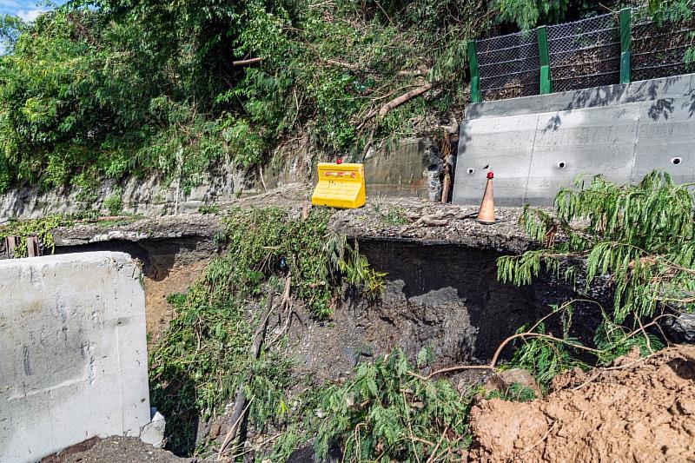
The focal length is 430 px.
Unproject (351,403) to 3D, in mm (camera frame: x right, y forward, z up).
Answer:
(32, 3537, -1414)

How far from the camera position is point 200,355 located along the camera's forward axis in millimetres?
5883

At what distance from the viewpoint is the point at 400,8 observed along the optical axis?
8570 millimetres

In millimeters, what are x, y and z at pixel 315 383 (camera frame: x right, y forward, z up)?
(-382, 5180, -1830)

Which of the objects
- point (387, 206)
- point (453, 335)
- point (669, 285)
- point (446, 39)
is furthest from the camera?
point (446, 39)

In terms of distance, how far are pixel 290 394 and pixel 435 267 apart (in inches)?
91.7

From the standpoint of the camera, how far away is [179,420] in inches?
214

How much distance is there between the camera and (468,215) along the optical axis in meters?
5.33

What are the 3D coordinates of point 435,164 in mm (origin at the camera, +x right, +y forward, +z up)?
(1385, 6758, 1050)

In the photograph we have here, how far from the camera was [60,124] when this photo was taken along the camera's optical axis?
978cm

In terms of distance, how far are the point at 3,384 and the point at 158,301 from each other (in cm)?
374

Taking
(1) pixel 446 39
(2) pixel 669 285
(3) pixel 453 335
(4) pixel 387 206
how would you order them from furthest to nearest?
(1) pixel 446 39, (4) pixel 387 206, (3) pixel 453 335, (2) pixel 669 285

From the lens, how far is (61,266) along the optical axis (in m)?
3.44

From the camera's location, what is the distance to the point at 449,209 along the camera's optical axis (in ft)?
18.6

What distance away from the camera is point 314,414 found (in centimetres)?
481

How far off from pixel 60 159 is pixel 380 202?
7.94m

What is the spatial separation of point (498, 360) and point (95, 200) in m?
8.96

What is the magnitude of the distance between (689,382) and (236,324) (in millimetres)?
5042

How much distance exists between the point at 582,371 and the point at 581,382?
11.1 inches

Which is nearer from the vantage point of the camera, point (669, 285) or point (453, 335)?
point (669, 285)

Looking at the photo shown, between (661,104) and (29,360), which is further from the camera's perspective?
(661,104)

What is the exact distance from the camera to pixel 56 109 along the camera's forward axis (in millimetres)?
9750

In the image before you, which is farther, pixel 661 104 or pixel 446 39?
pixel 446 39
